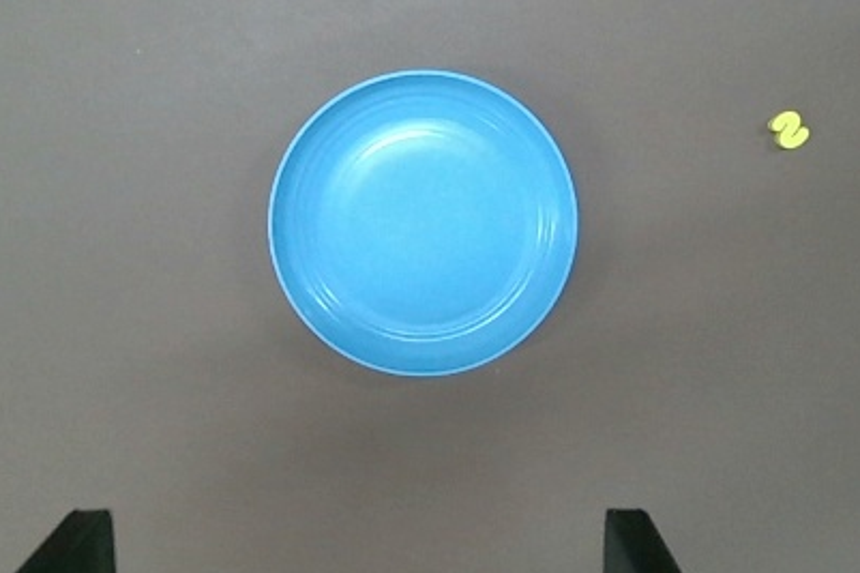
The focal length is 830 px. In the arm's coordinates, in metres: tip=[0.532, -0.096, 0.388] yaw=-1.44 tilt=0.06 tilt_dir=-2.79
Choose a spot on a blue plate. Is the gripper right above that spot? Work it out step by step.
Blue plate: pixel (423, 213)
Spot straight below the gripper: (391, 221)
Gap right in the picture ≈ 0.022 m
Gap up in the picture ≈ 0.004 m
Picture right, in the arm's axes = (cos(yaw), sin(yaw)) = (cos(-1.44), sin(-1.44)) = (0.130, -0.991)
Picture up, in the arm's axes = (-sin(yaw), cos(yaw)) = (0.991, 0.130)
Move = gap right × picture right + gap up × picture up = 0.022 × (0.130, -0.991) + 0.004 × (0.991, 0.130) = (0.007, -0.021) m
Target = tip + move = (0.532, -0.096) + (0.007, -0.021) = (0.539, -0.117) m
Length of the move = √(0.007² + (-0.021)²) = 0.022 m
Lined up (within 0.02 m)? 0.022 ≥ 0.02, so no
